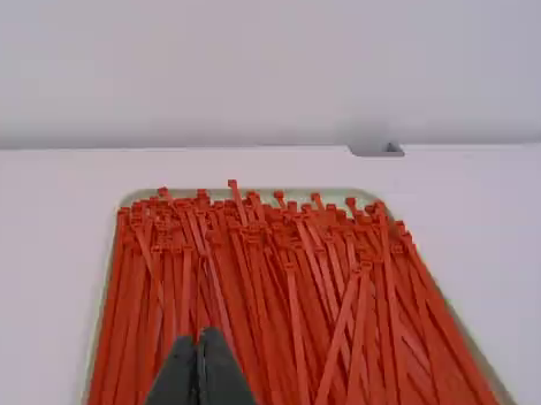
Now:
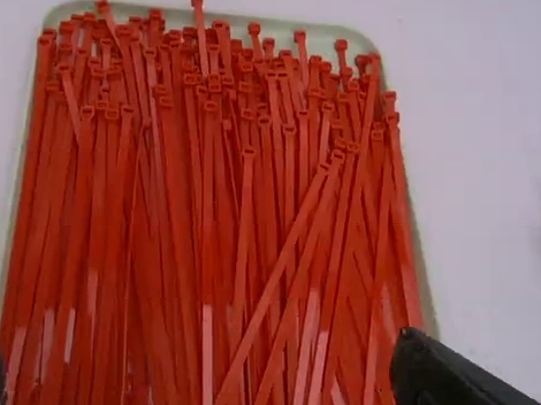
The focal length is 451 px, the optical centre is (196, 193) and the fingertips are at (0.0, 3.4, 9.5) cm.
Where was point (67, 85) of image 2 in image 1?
[140, 236]
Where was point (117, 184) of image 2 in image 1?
[184, 296]
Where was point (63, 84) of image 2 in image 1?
[137, 236]
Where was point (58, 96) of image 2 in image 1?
[133, 245]
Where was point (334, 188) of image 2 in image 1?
[369, 287]
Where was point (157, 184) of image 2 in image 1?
[215, 295]
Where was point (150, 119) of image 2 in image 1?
[206, 252]
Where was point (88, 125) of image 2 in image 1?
[157, 259]
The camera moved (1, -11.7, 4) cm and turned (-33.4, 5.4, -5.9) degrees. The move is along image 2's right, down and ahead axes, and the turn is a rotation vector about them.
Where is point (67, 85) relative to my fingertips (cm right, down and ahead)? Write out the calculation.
In image 1: (140, 236)
Lens distortion: small
Without the rotation = (140, 236) rotated by (33.4, -5.4, 5.9) degrees = (95, -58)
Disparity in y = -58 - 85 = -143 px
Pixels from centre = -58 - 193 = -251 px
Depth = (focal length * move down - pixels from centre * move ahead) / disparity = (451 * (-11.7) - (-251) * 4) / (-143) = (-5276.7 - (-1004)) / (-143) = -4272.7 / (-143) = 29.9 cm
Right of the camera = (x - centre x) * depth / focal length = (67 - 196) * 29.9 / 451 = -8.6 cm
Down from the camera = (y - centre y) * depth / focal length = (85 - 193) * 29.9 / 451 = -7.2 cm
Offset = (right, down, depth) - fingertips = (-8.6, -7.2, 29.9) - (0.0, 3.4, 9.5) = (-8.6, -10.6, 20.4) cm
Between the fingers? no
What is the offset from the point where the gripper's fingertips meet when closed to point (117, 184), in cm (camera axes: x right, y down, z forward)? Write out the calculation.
In image 1: (184, 296)
Lens distortion: small
Without the rotation = (184, 296) rotated by (33.4, -5.4, 5.9) degrees = (142, 20)
Disparity in y = 20 - 184 = -164 px
Pixels from centre = 20 - 193 = -173 px
Depth = (focal length * move down - pixels from centre * move ahead) / disparity = (451 * (-11.7) - (-173) * 4) / (-164) = (-5276.7 - (-692)) / (-164) = -4584.7 / (-164) = 28.0 cm
Right of the camera = (x - centre x) * depth / focal length = (117 - 196) * 28.0 / 451 = -4.9 cm
Down from the camera = (y - centre y) * depth / focal length = (184 - 193) * 28.0 / 451 = -0.6 cm
Offset = (right, down, depth) - fingertips = (-4.9, -0.6, 28.0) - (0.0, 3.4, 9.5) = (-4.9, -4.0, 18.5) cm
Between the fingers? no
